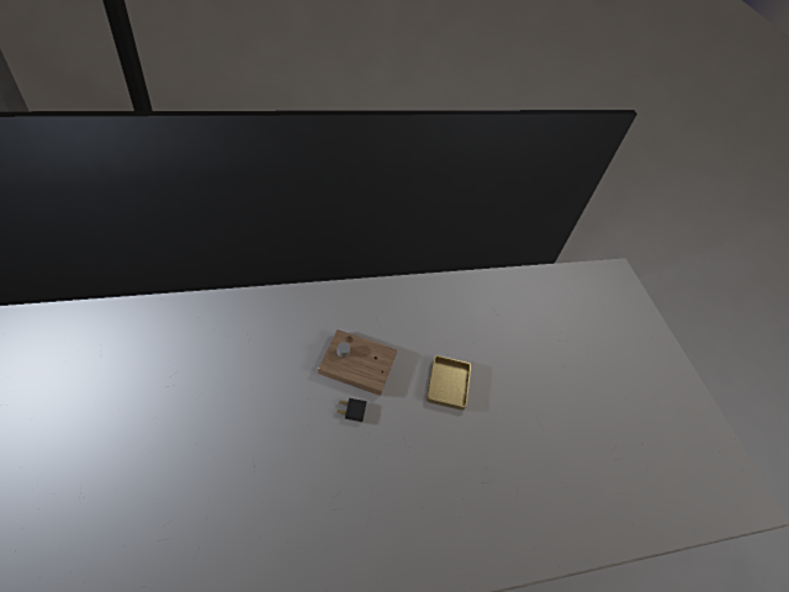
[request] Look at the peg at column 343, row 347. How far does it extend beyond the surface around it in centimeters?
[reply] 1.9
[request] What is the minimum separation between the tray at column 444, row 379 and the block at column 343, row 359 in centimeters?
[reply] 8.7
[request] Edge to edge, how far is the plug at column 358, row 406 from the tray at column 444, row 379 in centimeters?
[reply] 13.4
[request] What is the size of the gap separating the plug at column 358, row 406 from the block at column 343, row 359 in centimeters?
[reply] 2.9
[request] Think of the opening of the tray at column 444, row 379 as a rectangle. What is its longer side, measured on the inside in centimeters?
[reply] 11.0
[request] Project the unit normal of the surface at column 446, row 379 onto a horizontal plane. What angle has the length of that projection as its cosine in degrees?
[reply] 90
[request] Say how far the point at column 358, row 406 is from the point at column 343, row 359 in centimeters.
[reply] 11.5
